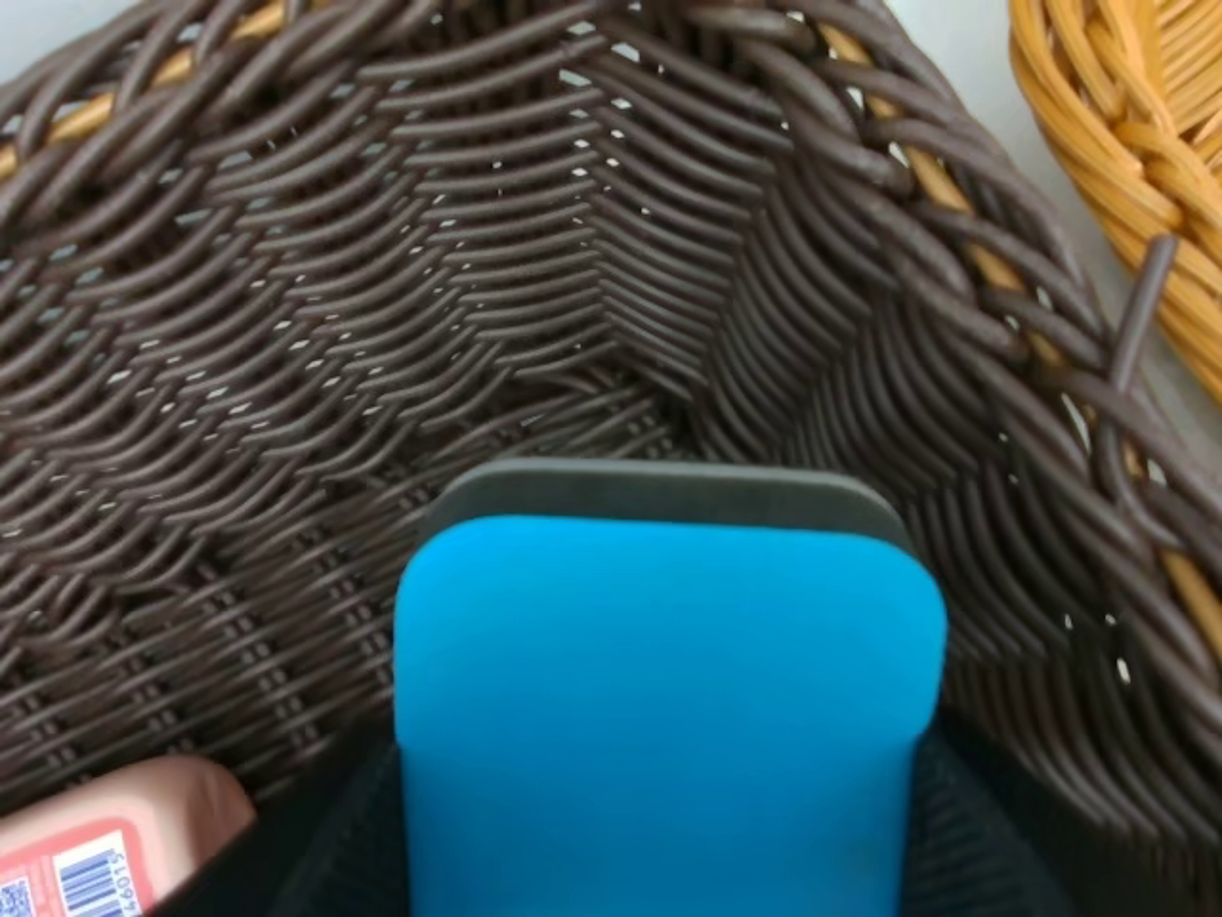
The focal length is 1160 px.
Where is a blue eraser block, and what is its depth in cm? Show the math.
Pixel: (671, 725)
Edges: (394, 687), (938, 687)
Apparent span = 938 - 394 = 544 px
Actual span ≈ 4.4 cm
Depth = focal length × actual span / apparent span = 1160 × 4.4 / 544 = 9.4 cm
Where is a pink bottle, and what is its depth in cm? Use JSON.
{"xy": [117, 839], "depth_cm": 18.4}
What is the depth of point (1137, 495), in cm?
12.1
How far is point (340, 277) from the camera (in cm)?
17.8
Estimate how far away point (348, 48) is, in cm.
14.0
